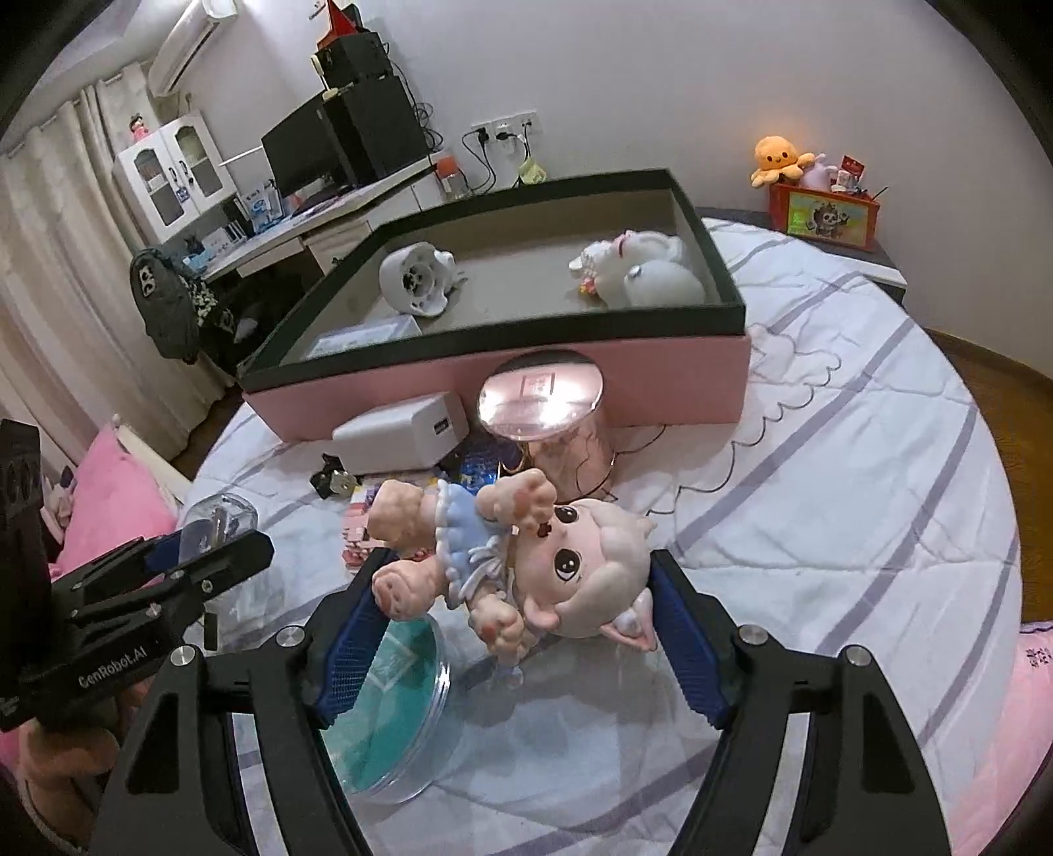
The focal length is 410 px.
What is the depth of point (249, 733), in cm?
11.7
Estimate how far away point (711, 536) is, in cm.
13.2
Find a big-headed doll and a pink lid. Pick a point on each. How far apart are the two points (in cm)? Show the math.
Big-headed doll: pixel (527, 567), depth ~ 9.4 cm
Pink lid: pixel (543, 396), depth ~ 13.6 cm
Offset across the image ~ 4.7 cm
Depth offset = 13.6 - 9.4 = 4.2 cm
Total distance = sqrt(offset across the image**2 + depth offset**2) = sqrt(4.7**2 + 4.2**2) = 6.3 cm
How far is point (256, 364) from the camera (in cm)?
22.1
